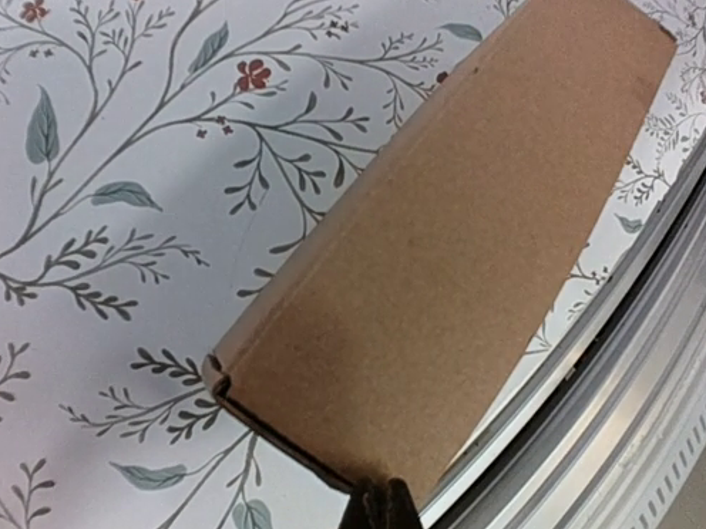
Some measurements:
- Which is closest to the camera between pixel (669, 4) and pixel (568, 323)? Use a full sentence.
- Depth-wise, of pixel (669, 4) and pixel (568, 323), the nearer is pixel (568, 323).
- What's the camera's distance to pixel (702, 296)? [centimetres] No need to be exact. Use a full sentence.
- Measured from the camera, pixel (702, 296) is 28 centimetres away.
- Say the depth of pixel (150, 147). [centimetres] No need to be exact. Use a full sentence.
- Pixel (150, 147) appears at a camera distance of 17 centimetres.
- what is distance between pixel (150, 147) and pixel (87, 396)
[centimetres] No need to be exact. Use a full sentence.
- A string stretched from pixel (150, 147) to pixel (87, 396) would measure 10 centimetres.
